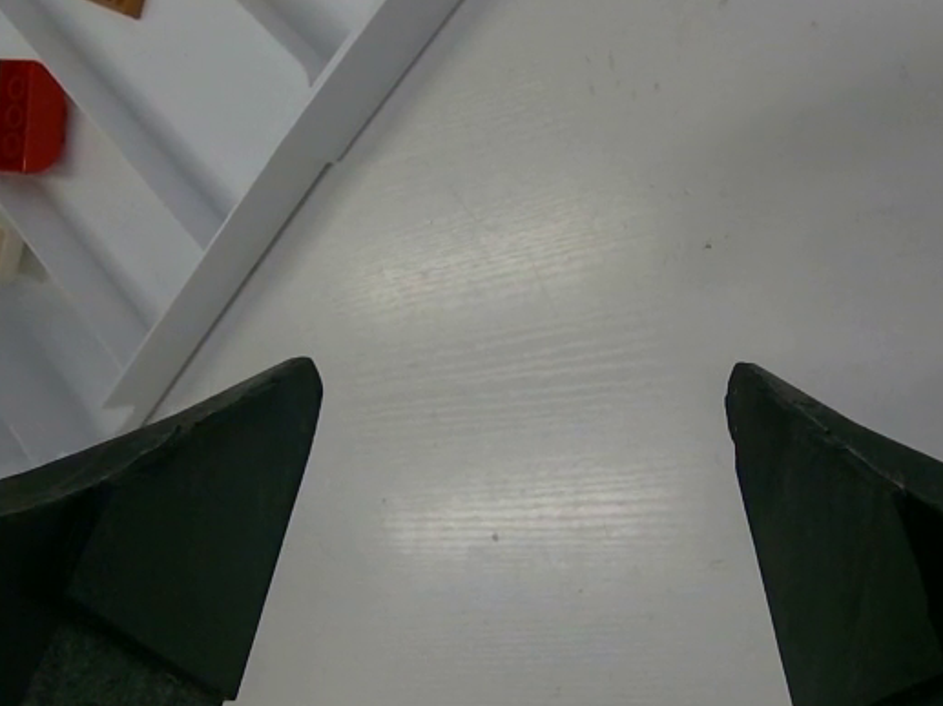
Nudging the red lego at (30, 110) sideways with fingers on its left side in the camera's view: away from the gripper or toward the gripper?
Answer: toward the gripper
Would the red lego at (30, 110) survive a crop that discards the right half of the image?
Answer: yes
